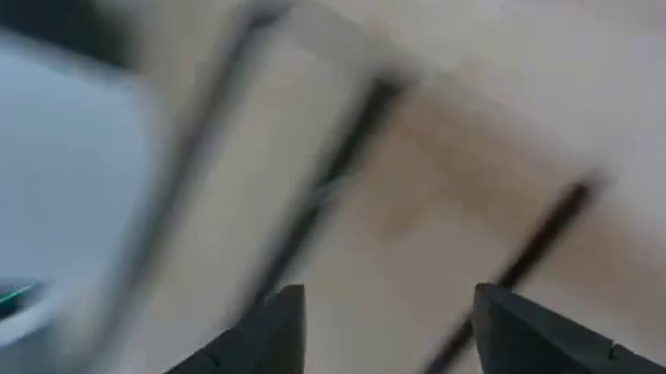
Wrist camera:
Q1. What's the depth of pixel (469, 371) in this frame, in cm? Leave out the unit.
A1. 24.3

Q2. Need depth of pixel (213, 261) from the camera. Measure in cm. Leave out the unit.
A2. 44.1

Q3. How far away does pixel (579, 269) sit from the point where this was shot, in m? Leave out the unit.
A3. 0.216

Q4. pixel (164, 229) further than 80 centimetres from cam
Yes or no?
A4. No

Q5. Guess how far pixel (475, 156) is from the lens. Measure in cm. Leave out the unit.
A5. 26.6

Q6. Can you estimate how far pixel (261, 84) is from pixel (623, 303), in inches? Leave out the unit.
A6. 12.8

